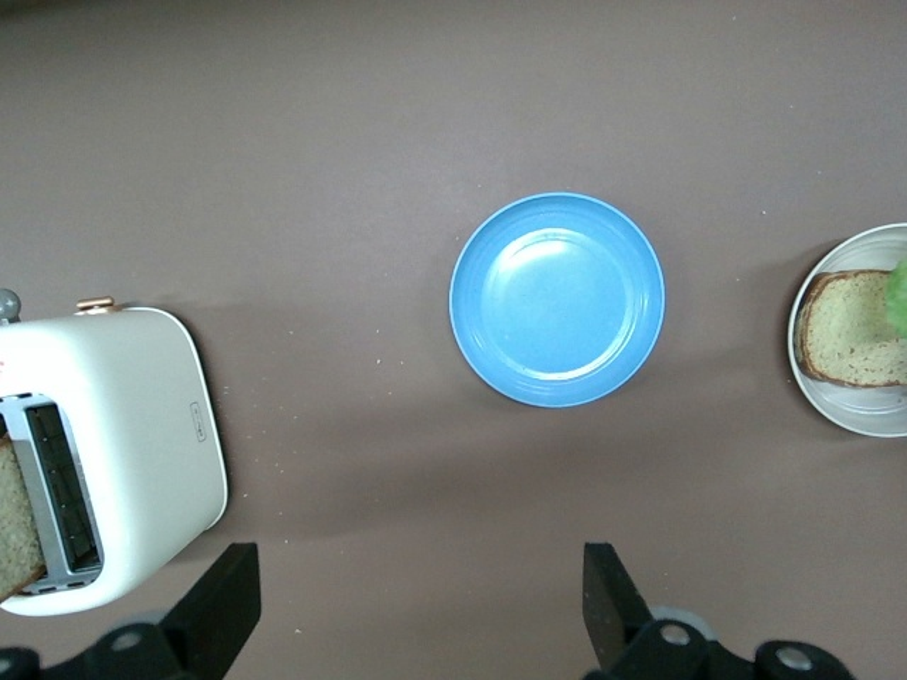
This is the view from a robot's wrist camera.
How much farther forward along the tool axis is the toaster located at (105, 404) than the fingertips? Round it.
9 in.

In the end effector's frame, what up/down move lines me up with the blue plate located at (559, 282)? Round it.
4 in up.

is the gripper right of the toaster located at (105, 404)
Yep.

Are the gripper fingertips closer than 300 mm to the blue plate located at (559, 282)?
Nope.

